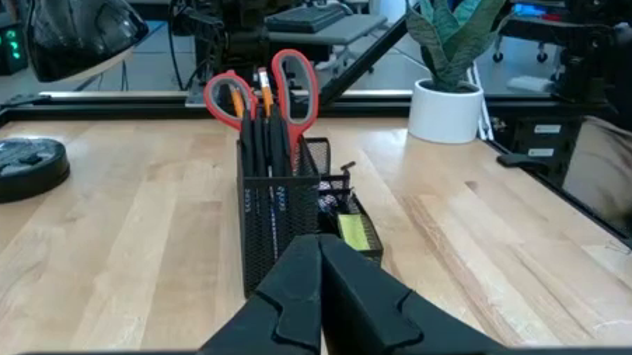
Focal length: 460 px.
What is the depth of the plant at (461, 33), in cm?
61.2
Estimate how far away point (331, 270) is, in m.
0.09
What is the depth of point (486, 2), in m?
0.58
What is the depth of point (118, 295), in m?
0.35
